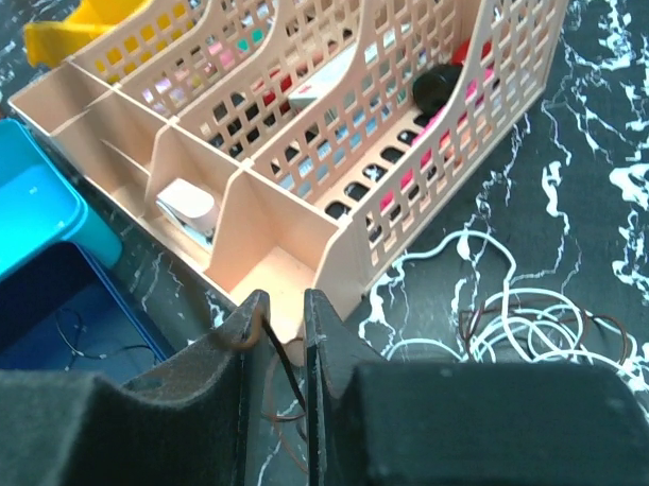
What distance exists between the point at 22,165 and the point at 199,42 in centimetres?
22.4

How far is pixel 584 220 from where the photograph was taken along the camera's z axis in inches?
12.93

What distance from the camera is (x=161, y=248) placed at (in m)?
0.370

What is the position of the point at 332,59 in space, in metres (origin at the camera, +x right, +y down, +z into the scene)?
(0.007, -0.166, 0.417)

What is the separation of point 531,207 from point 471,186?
4.6 cm

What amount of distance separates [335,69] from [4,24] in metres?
0.584

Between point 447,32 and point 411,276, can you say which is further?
point 447,32

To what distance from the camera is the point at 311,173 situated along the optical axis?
347mm

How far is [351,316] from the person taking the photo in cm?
31.6

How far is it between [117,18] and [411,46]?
408mm

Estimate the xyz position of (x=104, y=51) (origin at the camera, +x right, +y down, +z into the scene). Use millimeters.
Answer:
(-205, -178, 419)

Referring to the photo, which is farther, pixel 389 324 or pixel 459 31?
pixel 459 31

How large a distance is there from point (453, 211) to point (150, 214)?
23.1cm

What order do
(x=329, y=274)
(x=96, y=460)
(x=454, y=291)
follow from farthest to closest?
(x=454, y=291)
(x=329, y=274)
(x=96, y=460)

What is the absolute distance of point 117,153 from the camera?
14.25 inches

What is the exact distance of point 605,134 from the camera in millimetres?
369

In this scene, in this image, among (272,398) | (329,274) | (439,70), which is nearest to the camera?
(329,274)

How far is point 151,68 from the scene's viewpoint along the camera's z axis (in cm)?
37.9

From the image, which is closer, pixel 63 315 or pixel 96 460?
pixel 96 460

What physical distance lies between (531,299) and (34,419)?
313mm

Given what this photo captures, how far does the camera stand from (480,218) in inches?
13.54

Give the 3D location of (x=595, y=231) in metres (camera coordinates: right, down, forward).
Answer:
(0.186, -0.008, 0.322)

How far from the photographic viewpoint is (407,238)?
335mm
